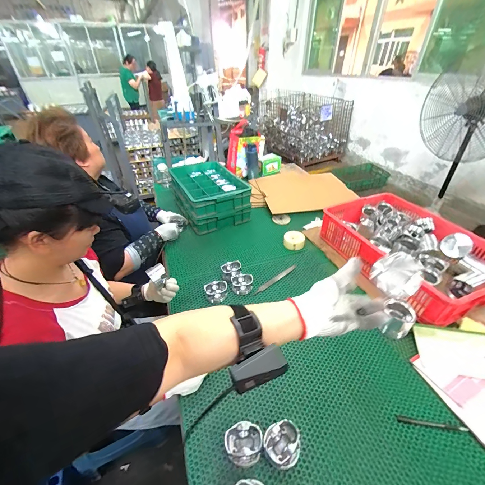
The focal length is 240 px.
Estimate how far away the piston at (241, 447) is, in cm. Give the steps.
Opposite edges: (243, 420), (243, 468)
True span ≈ 10.8 cm
Span in pixels = 468 − 420 = 48 px
Distance = focal length × true span ÷ span in pixels = 240 × 10.8 ÷ 48 = 54.0 cm
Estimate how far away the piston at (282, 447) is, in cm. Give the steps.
Opposite edges: (283, 419), (283, 470)
True span ≈ 11.5 cm
Span in pixels = 470 − 419 = 51 px
Distance = focal length × true span ÷ span in pixels = 240 × 11.5 ÷ 51 = 54.1 cm
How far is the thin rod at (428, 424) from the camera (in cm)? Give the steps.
Opposite edges: (396, 418), (469, 431)
True span ≈ 18.3 cm
Span in pixels = √((469 − 396)² + (431 − 418)²) = 74 px
Distance = focal length × true span ÷ span in pixels = 240 × 18.3 ÷ 74 = 59.4 cm
